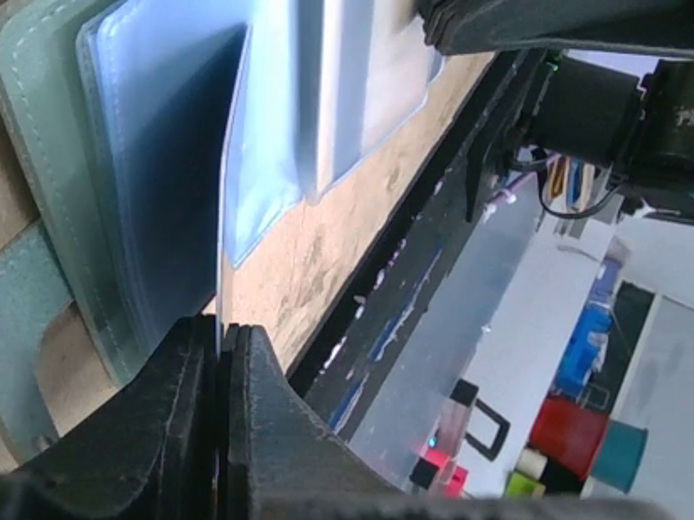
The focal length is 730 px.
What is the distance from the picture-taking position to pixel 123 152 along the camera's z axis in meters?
0.114

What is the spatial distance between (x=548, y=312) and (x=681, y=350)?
548mm

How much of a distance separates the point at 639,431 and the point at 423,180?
2678 millimetres

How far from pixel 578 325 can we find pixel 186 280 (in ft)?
9.648

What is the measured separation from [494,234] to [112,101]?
56.9cm

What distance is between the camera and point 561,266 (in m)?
2.850

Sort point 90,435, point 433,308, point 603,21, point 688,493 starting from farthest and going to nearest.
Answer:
1. point 688,493
2. point 433,308
3. point 603,21
4. point 90,435

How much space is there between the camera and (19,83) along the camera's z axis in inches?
3.71

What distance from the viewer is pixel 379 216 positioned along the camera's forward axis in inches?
12.69

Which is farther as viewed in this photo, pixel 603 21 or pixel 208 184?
pixel 603 21

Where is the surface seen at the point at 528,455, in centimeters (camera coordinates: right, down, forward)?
(64.5, 70.4, 277.9)

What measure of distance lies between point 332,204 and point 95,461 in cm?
18.9

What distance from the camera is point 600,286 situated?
2999mm

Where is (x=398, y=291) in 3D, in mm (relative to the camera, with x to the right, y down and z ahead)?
(26, 17, 400)

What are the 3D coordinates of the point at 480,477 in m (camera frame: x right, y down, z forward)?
(0.441, 0.729, 2.572)

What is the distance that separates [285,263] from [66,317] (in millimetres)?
108

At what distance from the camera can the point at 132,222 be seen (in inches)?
4.94

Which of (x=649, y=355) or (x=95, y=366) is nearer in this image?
(x=95, y=366)

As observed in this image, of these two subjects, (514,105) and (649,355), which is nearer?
(514,105)

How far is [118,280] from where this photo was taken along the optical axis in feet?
0.450

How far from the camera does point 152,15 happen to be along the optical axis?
0.105m

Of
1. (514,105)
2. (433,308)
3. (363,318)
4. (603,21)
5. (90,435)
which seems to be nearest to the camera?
(90,435)

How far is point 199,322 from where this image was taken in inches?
5.33
